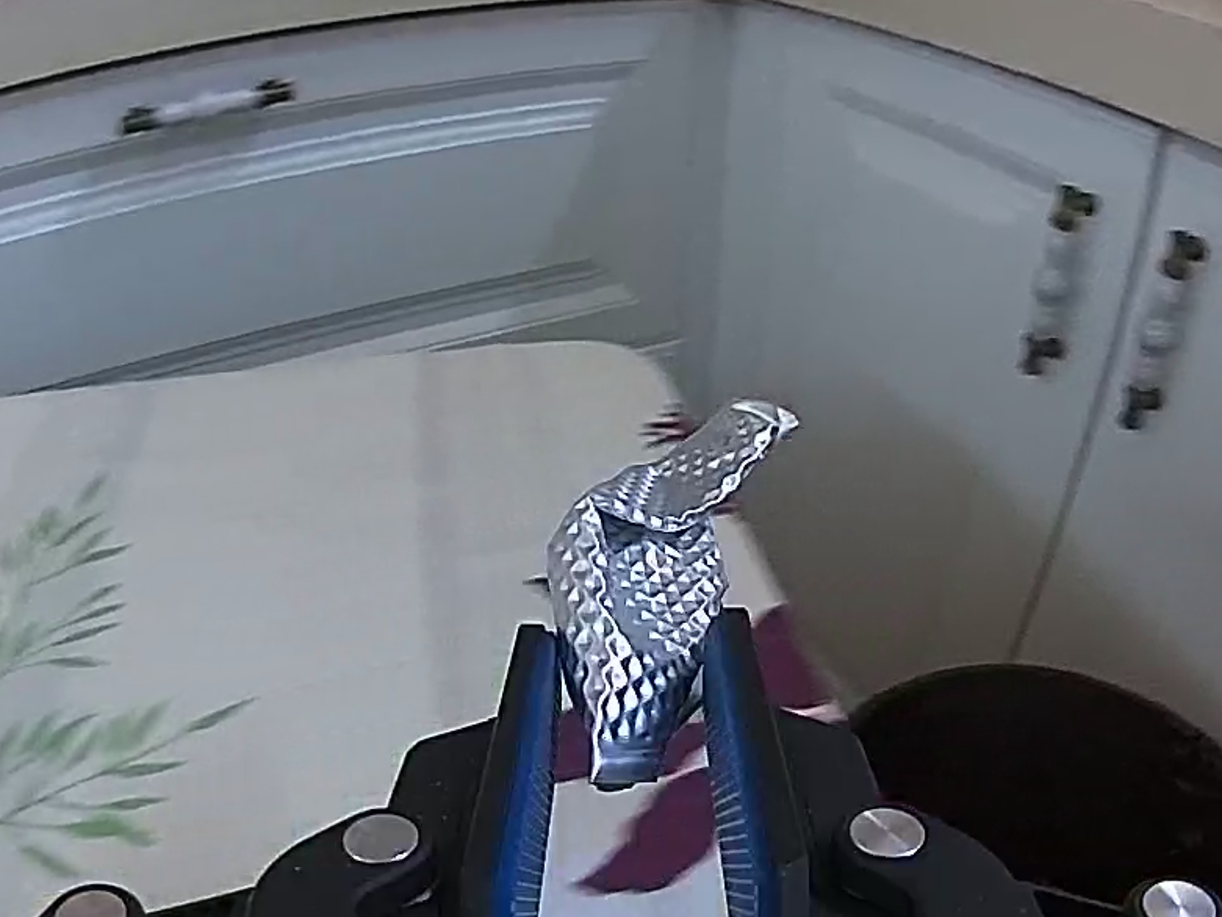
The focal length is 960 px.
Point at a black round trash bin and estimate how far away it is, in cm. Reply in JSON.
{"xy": [1099, 795], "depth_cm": 49.2}
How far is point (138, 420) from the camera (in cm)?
38.4
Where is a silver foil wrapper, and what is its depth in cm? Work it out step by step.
Position in the image: (637, 582)
Edge pixels: (550, 545), (720, 608)
Apparent size = sqrt((720 - 550)^2 + (608 - 545)^2) = 181 px
True size ≈ 2.6 cm
Depth = focal length * true size / apparent size = 960 * 2.6 / 181 = 13.8 cm
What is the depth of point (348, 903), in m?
0.068
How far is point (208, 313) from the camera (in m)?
0.642
